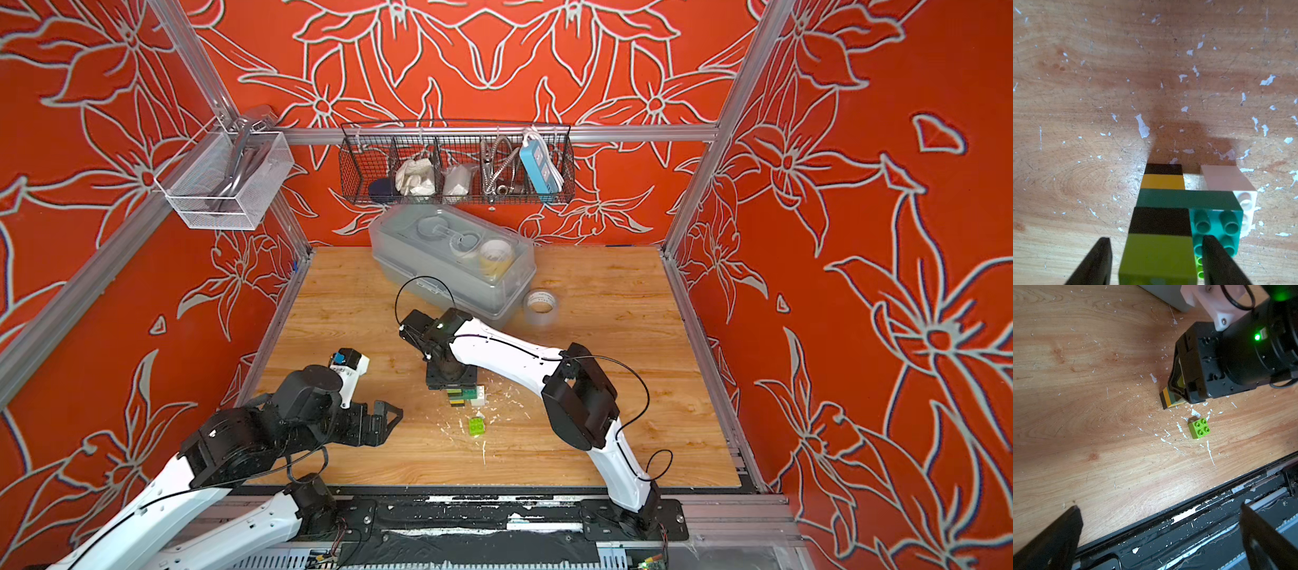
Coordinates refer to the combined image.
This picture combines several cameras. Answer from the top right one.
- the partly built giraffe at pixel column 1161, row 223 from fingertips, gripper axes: Right: 0.2 centimetres, then up: 1.1 centimetres, then forward: 0.5 centimetres
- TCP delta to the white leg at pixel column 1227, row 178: Right: 5.4 centimetres, then up: 0.3 centimetres, then forward: 5.1 centimetres
